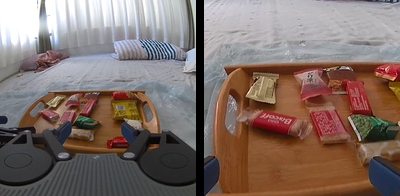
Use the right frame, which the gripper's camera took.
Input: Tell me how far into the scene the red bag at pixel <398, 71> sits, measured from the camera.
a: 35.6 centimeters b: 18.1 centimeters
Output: a
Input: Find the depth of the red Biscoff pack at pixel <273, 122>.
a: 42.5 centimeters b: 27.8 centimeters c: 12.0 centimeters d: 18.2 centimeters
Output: b
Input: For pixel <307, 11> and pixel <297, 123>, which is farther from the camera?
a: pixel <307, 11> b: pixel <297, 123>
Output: a
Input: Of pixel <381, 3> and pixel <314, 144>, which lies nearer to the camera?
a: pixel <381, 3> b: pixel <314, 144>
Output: b
